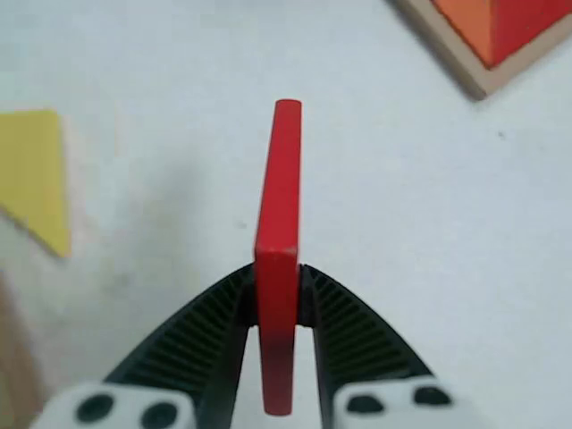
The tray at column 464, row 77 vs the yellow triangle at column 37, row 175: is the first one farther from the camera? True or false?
True.
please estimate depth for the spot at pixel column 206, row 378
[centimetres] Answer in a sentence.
It's roughly 8.3 centimeters from the lens.
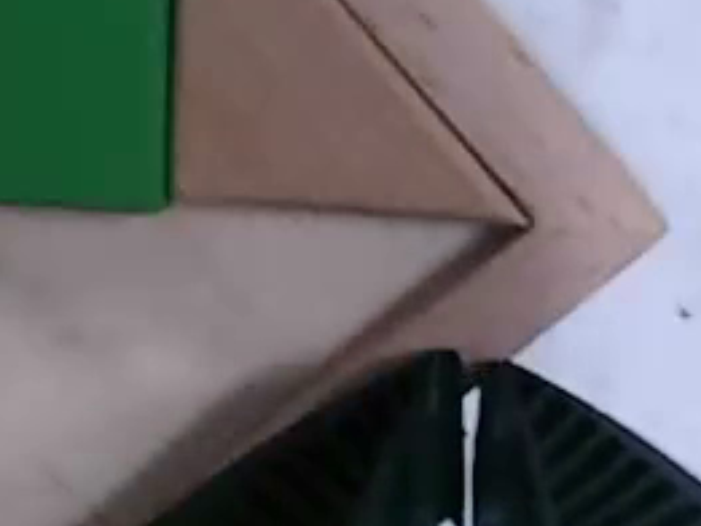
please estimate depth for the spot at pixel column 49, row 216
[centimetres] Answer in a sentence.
It's roughly 13.1 centimeters from the lens.
